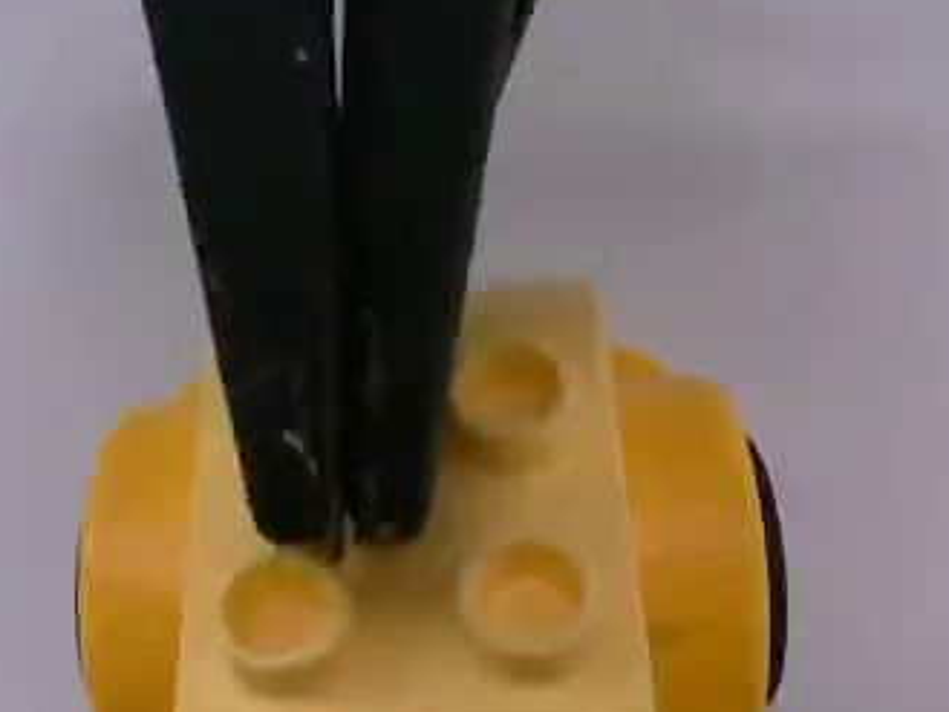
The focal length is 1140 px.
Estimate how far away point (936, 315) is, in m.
0.140
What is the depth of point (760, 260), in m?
0.147
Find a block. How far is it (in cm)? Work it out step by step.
Location: (462, 670)
Endpoints: (186, 569), (633, 541)
Size in pixels = sqrt((633 - 186)^2 + (569 - 541)^2) = 448 px
True size: about 3.1 cm
Depth = focal length * true size / size in pixels = 1140 * 3.1 / 448 = 7.9 cm
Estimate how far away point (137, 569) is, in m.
0.089
